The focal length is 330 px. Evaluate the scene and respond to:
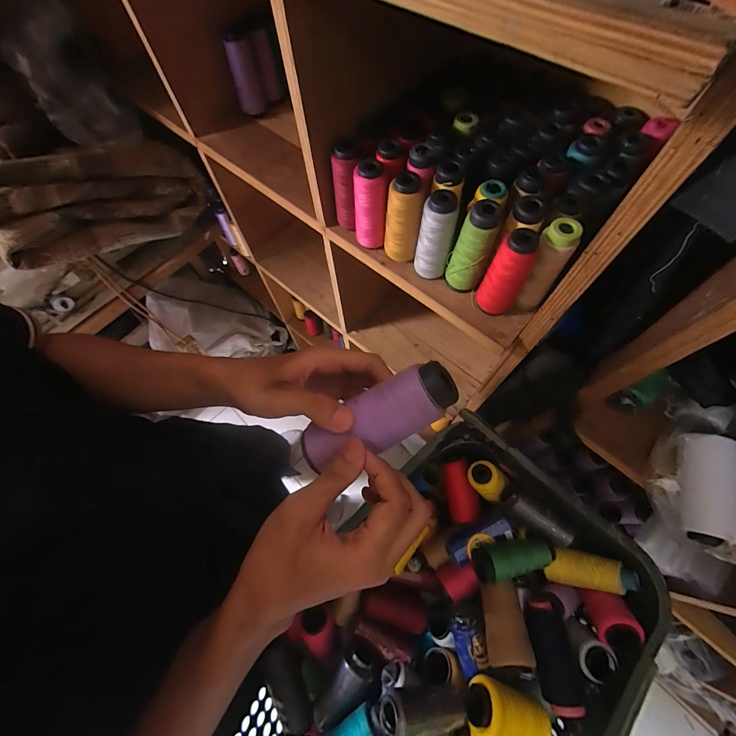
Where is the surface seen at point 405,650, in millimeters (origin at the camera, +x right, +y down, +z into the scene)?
(60, 447, 515)

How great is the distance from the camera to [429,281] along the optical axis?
0.450 meters

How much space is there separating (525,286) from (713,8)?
25.5 cm

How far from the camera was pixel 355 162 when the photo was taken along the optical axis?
0.396 metres

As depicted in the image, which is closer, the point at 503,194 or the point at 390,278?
the point at 503,194

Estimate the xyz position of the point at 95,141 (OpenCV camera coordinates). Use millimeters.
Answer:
(-509, -423, 608)

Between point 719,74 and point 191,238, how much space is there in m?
0.909

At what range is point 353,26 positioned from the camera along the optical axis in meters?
0.271

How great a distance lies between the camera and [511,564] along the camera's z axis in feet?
1.535

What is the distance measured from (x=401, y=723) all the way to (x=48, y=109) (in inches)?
42.24

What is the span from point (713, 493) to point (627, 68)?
39.0 cm

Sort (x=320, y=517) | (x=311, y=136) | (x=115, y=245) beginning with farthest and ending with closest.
(x=115, y=245) → (x=311, y=136) → (x=320, y=517)

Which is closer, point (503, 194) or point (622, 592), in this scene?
point (503, 194)

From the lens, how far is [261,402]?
23.1 cm

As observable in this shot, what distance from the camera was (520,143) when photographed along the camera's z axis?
386mm

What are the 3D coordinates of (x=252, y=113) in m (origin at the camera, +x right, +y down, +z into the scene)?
(-0.214, -0.473, 0.605)

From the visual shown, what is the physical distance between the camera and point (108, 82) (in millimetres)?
606

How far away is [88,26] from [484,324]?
854 mm

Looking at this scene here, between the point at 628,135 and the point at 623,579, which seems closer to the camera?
the point at 628,135

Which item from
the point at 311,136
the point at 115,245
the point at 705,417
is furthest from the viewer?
the point at 115,245

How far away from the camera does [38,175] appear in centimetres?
55.5

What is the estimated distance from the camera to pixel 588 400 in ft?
1.291

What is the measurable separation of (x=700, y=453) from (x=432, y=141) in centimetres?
46.6
